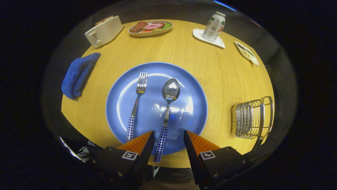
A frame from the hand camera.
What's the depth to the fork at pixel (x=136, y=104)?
around 16.5 cm

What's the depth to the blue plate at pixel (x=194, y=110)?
around 17.2 cm

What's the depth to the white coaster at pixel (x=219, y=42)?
around 24.6 cm

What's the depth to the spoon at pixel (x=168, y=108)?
around 17.5 cm

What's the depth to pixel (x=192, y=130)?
around 15.7 cm

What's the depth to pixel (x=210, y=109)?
around 18.5 cm

